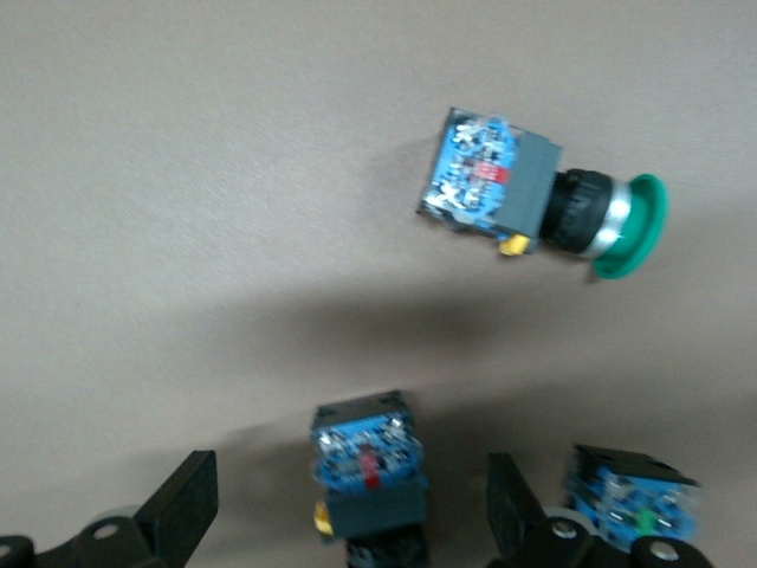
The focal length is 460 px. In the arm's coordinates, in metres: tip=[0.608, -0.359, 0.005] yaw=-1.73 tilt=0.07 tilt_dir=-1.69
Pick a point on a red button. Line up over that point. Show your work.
Red button: pixel (367, 468)
Where the gripper would land: (353, 462)
Offset right in the picture ≈ 0.004 m
Offset up in the picture ≈ 0.004 m
Picture right, in the arm's axes = (cos(yaw), sin(yaw)) = (cos(-1.73), sin(-1.73)) = (-0.159, -0.987)
Picture up, in the arm's axes = (-sin(yaw), cos(yaw)) = (0.987, -0.159)
Move = offset right × picture right + offset up × picture up = 0.004 × (-0.159, -0.987) + 0.004 × (0.987, -0.159) = (0.003, -0.005) m
New position = tip + move = (0.608, -0.359) + (0.003, -0.005) = (0.611, -0.364) m
Distance to move = √(0.003² + (-0.005)²) = 0.006 m
Lined up before moving (within 0.02 m)? 0.006 < 0.02, so yes
